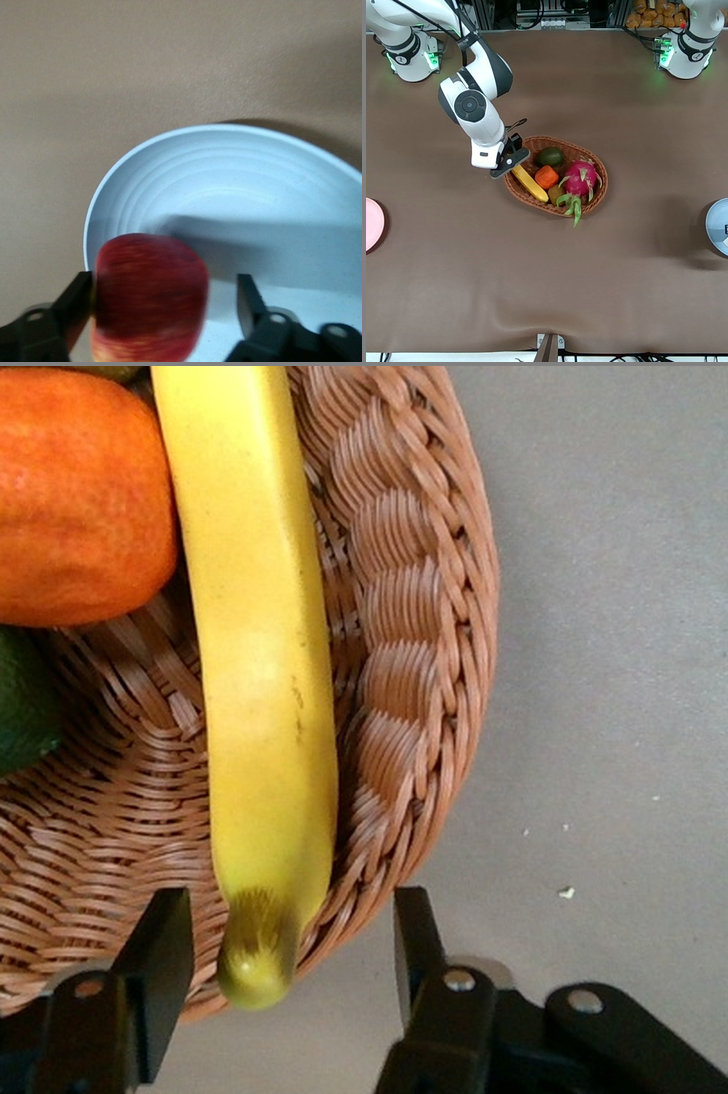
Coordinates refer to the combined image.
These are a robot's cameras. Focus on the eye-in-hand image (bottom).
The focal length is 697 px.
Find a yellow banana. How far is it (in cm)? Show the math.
Location: (253, 605)
Opposite edges: (197, 629), (325, 615)
Size in the image = √((325 - 197)² + (629 - 615)²) = 129 px
Actual size ≈ 3.6 cm
Depth = focal length · actual size / size in the image = 697 · 3.6 / 129 = 19.5 cm
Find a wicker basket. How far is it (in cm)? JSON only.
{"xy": [424, 605], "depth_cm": 17.9}
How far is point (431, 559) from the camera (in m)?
0.174
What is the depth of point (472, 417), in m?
0.232
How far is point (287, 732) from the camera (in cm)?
18.8
